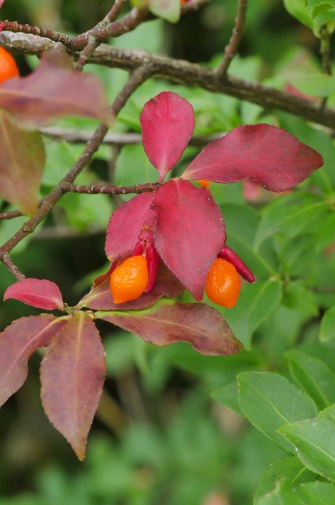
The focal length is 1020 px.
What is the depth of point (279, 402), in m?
0.168
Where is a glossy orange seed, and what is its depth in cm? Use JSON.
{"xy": [223, 283], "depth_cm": 15.5}
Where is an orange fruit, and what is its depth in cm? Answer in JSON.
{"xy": [129, 279], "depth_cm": 15.1}
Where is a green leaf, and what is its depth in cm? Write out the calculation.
Pixel: (273, 403)
Edge pixels: (237, 375), (303, 461)
Size in the image = √((303 − 237)² + (461 − 375)²) = 108 px
Real size ≈ 1.8 cm
Depth = focal length × real size / size in the image = 1020 × 1.8 / 108 = 17.0 cm
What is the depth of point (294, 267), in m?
0.221
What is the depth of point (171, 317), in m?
0.157
